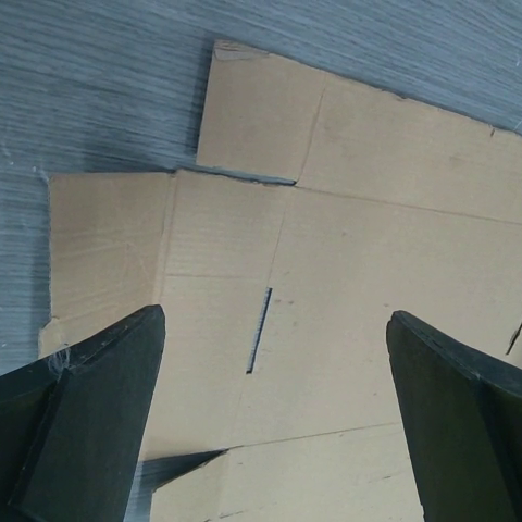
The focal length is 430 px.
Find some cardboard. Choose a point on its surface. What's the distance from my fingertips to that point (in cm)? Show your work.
Where the fingertips would meet: pixel (271, 311), depth ≈ 14.9 cm
Cardboard: pixel (283, 119), depth ≈ 21.2 cm
Forward = object depth - fingertip depth = 21.2 - 14.9 = 6.3 cm
Right of the fingertips ≈ 0.5 cm
Down from the fingertips ≈ -8.9 cm
Total distance = √(forward² + right² + down²) = √(6.3² + 0.5² + (-8.9)²) = 10.9 cm
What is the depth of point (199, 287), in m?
0.230
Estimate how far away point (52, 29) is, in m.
0.161
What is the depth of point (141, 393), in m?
0.126
